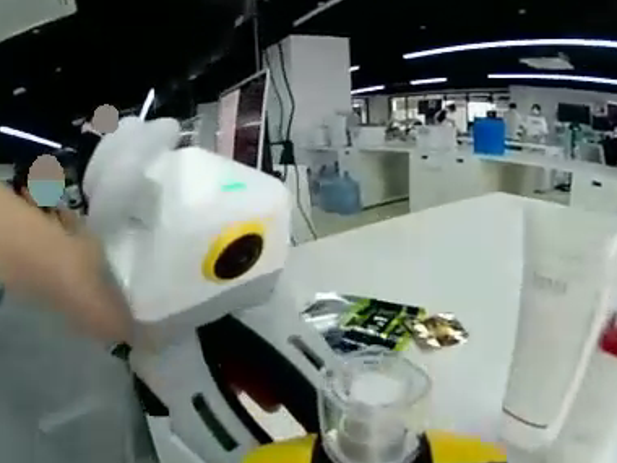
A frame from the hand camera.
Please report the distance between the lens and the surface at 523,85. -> 4482 mm
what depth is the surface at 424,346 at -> 333 mm
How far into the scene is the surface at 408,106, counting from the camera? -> 5303 mm
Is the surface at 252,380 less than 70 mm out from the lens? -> no
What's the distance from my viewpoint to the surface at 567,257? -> 144 mm
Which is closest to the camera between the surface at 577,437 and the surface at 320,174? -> the surface at 577,437
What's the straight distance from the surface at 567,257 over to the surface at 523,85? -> 6010 mm
